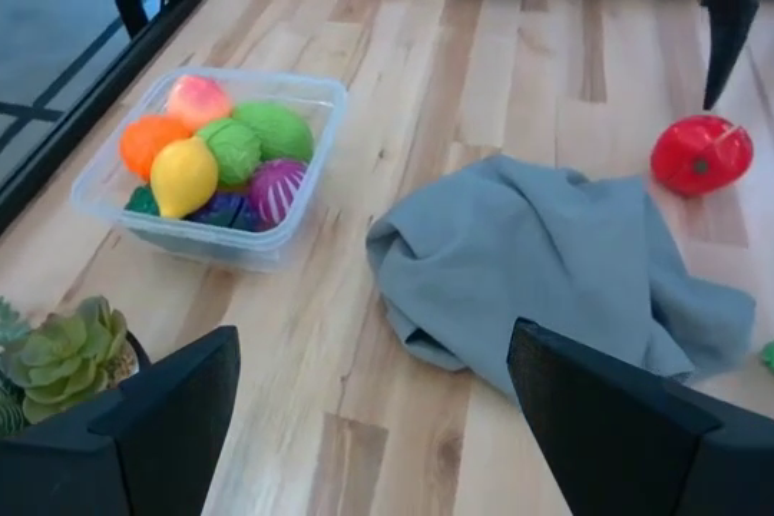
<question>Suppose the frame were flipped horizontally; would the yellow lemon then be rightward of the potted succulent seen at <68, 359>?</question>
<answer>No.</answer>
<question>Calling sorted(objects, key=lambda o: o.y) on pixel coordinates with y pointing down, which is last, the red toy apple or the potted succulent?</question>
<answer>The potted succulent.</answer>
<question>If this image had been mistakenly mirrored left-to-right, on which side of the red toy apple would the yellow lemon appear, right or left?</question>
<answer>Right.</answer>
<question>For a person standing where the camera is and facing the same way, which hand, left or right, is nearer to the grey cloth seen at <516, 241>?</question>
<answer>Right.</answer>
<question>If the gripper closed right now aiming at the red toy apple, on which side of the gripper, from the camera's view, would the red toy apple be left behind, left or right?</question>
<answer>Right.</answer>
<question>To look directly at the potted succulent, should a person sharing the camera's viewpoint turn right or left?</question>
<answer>Left.</answer>
